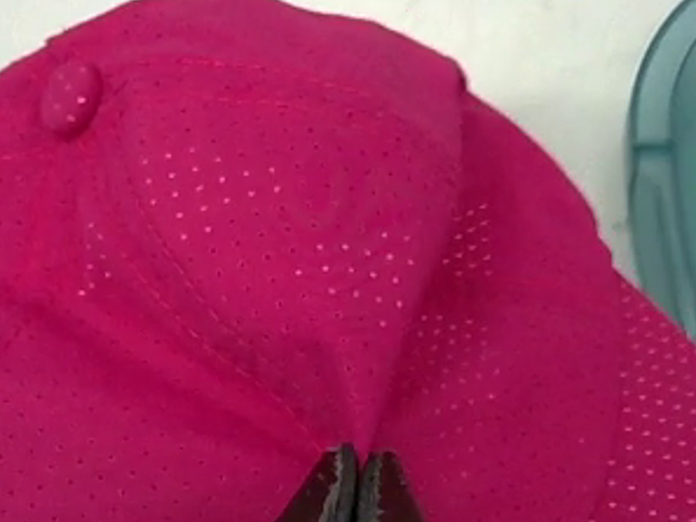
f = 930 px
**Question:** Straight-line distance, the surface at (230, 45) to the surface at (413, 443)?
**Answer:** 9 centimetres

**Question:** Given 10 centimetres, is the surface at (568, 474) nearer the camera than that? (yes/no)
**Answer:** no

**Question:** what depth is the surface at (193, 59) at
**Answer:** 19 centimetres

